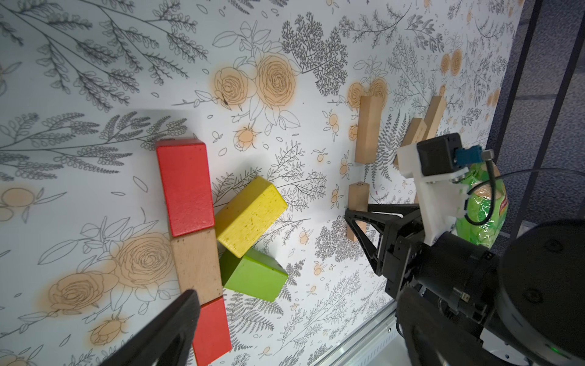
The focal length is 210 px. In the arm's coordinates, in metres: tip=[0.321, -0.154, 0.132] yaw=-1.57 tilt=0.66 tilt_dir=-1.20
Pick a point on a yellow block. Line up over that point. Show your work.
Yellow block: at (244, 219)
Spot straight below the gripper: (233, 228)
Offset right in the image ≈ 0.010 m
Offset up in the image ≈ 0.005 m
Image right, in the arm's axes = (cos(yaw), sin(yaw)) = (cos(-1.57), sin(-1.57)) = (0.001, -1.000)
Image up, in the arm's axes = (-sin(yaw), cos(yaw)) = (1.000, 0.001)
Move = offset right · image right + offset up · image up = 0.010 · (0.001, -1.000) + 0.005 · (1.000, 0.001) = (0.005, -0.010) m
Goal = tip + move = (0.321, -0.154) + (0.005, -0.010) = (0.326, -0.164) m
Length of the move = √(0.005² + (-0.010)²) = 0.011 m
Lined up to begin with (within 0.02 m)? 0.011 < 0.02, so yes
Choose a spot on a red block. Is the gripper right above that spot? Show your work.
Red block: at (183, 166)
Spot straight below the gripper: (233, 228)
Offset right in the image ≈ -0.029 m
Offset up in the image ≈ 0.049 m
Image right, in the arm's axes = (cos(yaw), sin(yaw)) = (cos(-1.57), sin(-1.57)) = (0.001, -1.000)
Image up, in the arm's axes = (-sin(yaw), cos(yaw)) = (1.000, 0.001)
Move = offset right · image right + offset up · image up = -0.029 · (0.001, -1.000) + 0.049 · (1.000, 0.001) = (0.049, 0.029) m
Goal = tip + move = (0.321, -0.154) + (0.049, 0.029) = (0.370, -0.125) m
Length of the move = √(0.049² + 0.029²) = 0.057 m
Lined up (within 0.02 m)? 0.057 ≥ 0.02, so no
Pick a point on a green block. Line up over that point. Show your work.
Green block: at (253, 275)
Spot straight below the gripper: (233, 228)
Offset right in the image ≈ 0.015 m
Offset up in the image ≈ -0.048 m
Image right, in the arm's axes = (cos(yaw), sin(yaw)) = (cos(-1.57), sin(-1.57)) = (0.001, -1.000)
Image up, in the arm's axes = (-sin(yaw), cos(yaw)) = (1.000, 0.001)
Move = offset right · image right + offset up · image up = 0.015 · (0.001, -1.000) + (-0.048) · (1.000, 0.001) = (-0.048, -0.015) m
Goal = tip + move = (0.321, -0.154) + (-0.048, -0.015) = (0.273, -0.169) m
Length of the move = √((-0.048)² + (-0.015)²) = 0.050 m
Lined up to begin with (within 0.02 m)? 0.050 ≥ 0.02, so no
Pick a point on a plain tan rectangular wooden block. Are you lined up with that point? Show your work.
Plain tan rectangular wooden block: at (370, 103)
Spot straight below the gripper: (233, 228)
Offset right in the image ≈ 0.171 m
Offset up in the image ≈ 0.096 m
Image right, in the arm's axes = (cos(yaw), sin(yaw)) = (cos(-1.57), sin(-1.57)) = (0.001, -1.000)
Image up, in the arm's axes = (-sin(yaw), cos(yaw)) = (1.000, 0.001)
Move = offset right · image right + offset up · image up = 0.171 · (0.001, -1.000) + 0.096 · (1.000, 0.001) = (0.096, -0.171) m
Goal = tip + move = (0.321, -0.154) + (0.096, -0.171) = (0.417, -0.325) m
Length of the move = √(0.096² + (-0.171)²) = 0.196 m
Lined up (within 0.02 m)? 0.196 ≥ 0.02, so no
